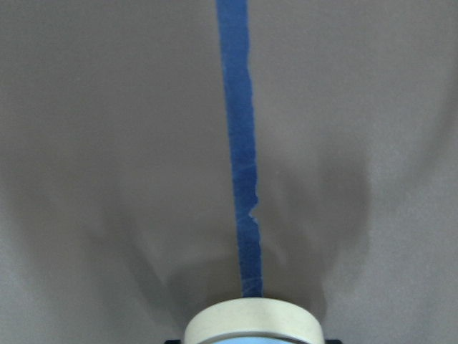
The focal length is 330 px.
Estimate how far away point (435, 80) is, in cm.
11.3
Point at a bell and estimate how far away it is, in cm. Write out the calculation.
Location: (250, 325)
Opposite edges: (190, 320), (317, 320)
Size in the image = 317 − 190 = 127 px
True size ≈ 5.1 cm
Depth = focal length × true size / size in the image = 330 × 5.1 / 127 = 13.3 cm
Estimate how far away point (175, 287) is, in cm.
16.1
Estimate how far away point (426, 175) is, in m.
0.127
